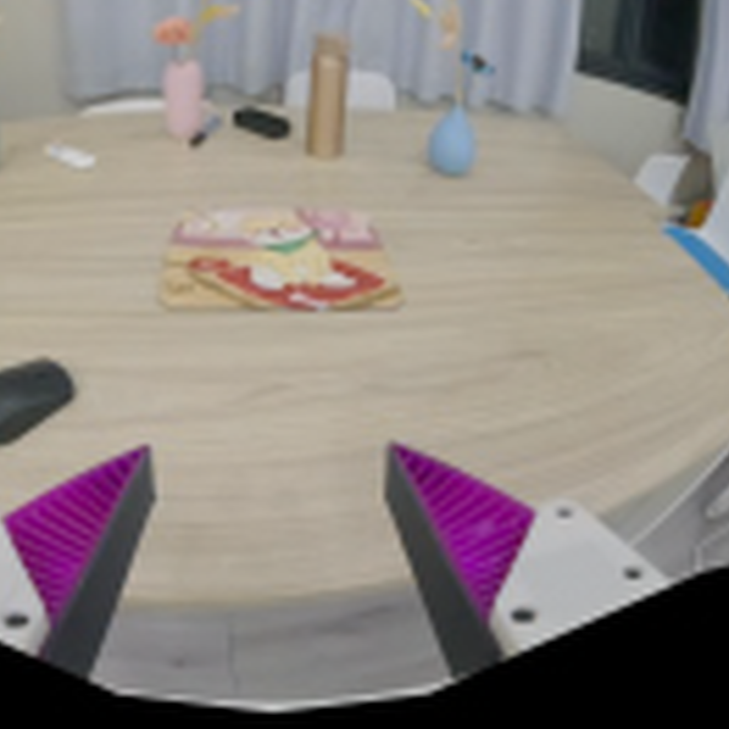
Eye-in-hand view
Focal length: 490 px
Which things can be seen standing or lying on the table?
Two vases, a tall brown bottle, a mat with a cartoon animal, a small white item and some dark objects
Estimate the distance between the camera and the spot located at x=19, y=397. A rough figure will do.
31 centimeters
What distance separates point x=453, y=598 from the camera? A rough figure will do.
10 centimeters
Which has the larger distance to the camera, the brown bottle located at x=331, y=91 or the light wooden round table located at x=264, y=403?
the brown bottle
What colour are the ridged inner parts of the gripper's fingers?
Purple
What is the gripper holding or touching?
The gripper is open and isn't holding anything.
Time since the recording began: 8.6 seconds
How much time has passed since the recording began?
8.6 seconds
